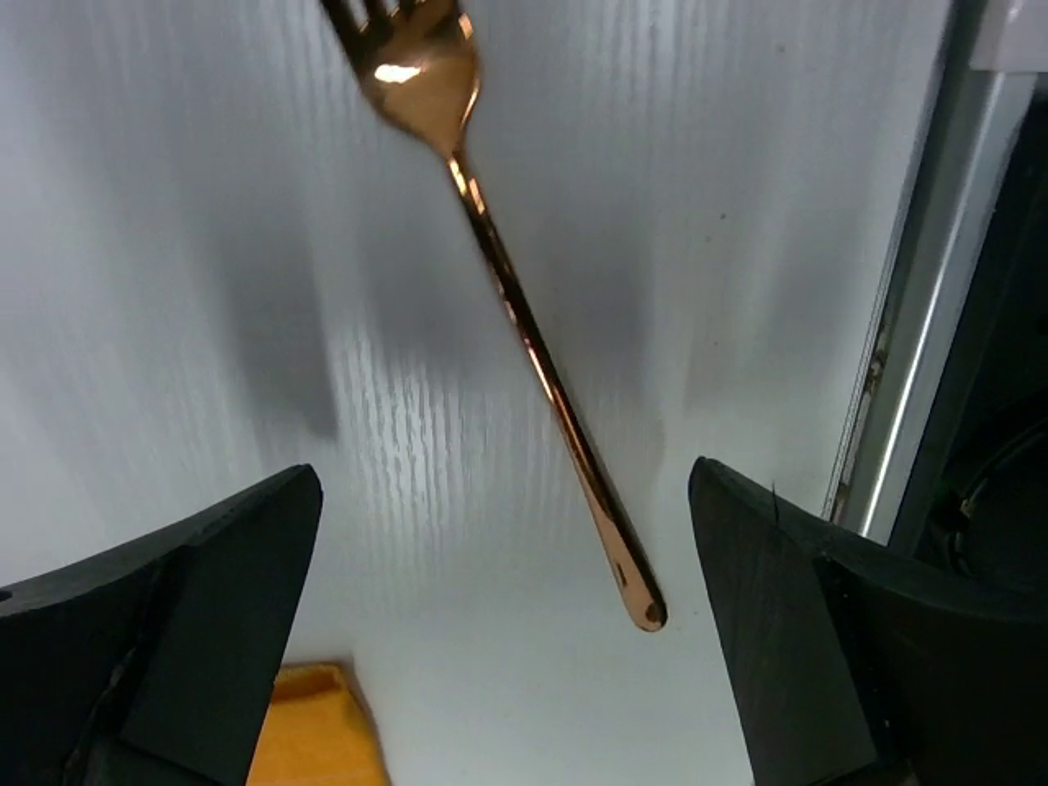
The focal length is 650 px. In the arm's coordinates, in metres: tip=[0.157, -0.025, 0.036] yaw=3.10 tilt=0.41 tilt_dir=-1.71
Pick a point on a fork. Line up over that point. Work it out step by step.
Fork: pixel (413, 56)
Spot straight below the gripper: (503, 439)
Gap right in the image: about -0.015 m
Gap up in the image: about 0.087 m
Image right, in the arm's axes = (cos(yaw), sin(yaw)) = (cos(3.10), sin(3.10)) = (-0.999, 0.042)
Image up, in the arm's axes = (-sin(yaw), cos(yaw)) = (-0.042, -0.999)
Move = gap right * image right + gap up * image up = -0.015 * (-0.999, 0.042) + 0.087 * (-0.042, -0.999) = (0.011, -0.088) m
Target = tip + move = (0.157, -0.025) + (0.011, -0.088) = (0.168, -0.113) m
Distance to move = sqrt(0.011^2 + (-0.088)^2) = 0.089 m
Lined up before moving (within 0.02 m)? 0.089 >= 0.02, so no
